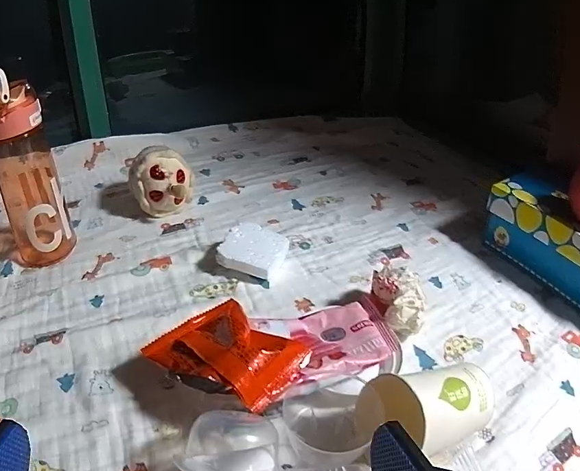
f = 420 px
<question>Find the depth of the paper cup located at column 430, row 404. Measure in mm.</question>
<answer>220 mm.</answer>
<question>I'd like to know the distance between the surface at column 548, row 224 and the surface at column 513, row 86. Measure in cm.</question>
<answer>40.3 cm.</answer>
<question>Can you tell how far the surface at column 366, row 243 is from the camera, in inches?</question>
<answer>19.3 in.</answer>
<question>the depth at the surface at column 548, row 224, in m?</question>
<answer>0.409 m.</answer>
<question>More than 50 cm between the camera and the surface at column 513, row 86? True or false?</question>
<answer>True.</answer>
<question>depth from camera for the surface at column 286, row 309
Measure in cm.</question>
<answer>38.8 cm.</answer>
